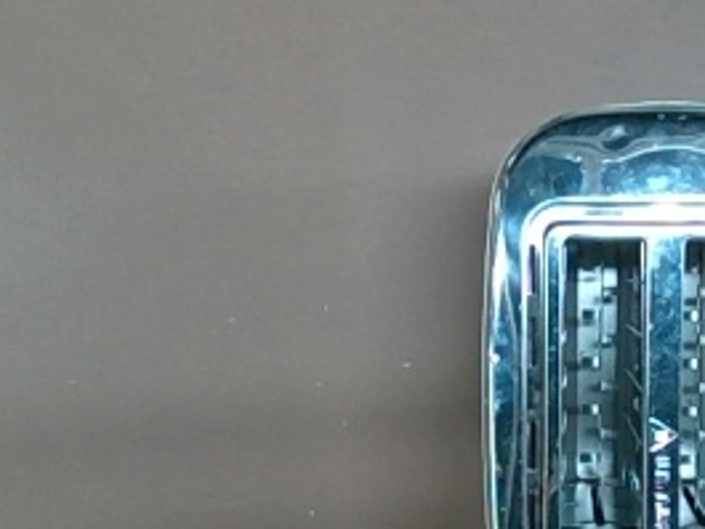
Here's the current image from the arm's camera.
Q: Between the spot at (344,352) and the toaster at (666,421), which is nearer the lens?
A: the toaster at (666,421)
Q: Tell me which of the spot at (317,213) and the spot at (687,400) sits nearer to the lens.
A: the spot at (687,400)
Q: Check whether the distance from the camera to the spot at (54,105) is below 40 inches.
A: yes
Q: How far from the camera would you say the spot at (54,280) is? (Unit: inches)
A: 26.3 inches
Q: what is distance of the spot at (360,330) to the camera
(Unit: inches)
A: 24.8 inches
